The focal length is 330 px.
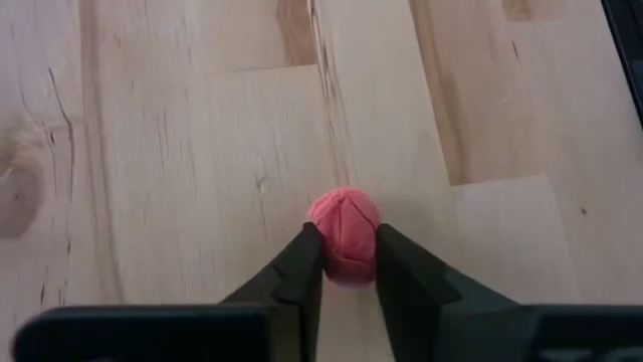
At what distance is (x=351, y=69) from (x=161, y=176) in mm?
83

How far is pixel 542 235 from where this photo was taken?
128 millimetres

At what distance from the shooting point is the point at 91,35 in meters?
0.122

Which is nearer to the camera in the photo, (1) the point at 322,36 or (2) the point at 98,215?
(2) the point at 98,215

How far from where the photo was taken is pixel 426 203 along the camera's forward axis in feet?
0.409

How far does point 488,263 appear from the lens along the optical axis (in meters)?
0.123

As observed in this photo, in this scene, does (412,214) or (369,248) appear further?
(412,214)

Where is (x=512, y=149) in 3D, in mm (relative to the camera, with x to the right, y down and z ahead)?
(78, -14, 133)

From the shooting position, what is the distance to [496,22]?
146 mm

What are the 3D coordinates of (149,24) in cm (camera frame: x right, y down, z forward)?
(-6.8, -6.2, 12.6)

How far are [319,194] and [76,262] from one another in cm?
8.4

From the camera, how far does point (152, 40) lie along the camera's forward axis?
0.125 metres

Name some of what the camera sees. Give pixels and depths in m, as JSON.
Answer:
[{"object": "red berry", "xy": [344, 233], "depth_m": 0.097}]

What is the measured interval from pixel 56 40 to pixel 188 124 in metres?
0.059

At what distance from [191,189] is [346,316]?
70 mm

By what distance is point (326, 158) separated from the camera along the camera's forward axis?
123 mm

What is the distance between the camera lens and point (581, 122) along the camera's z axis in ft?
0.462
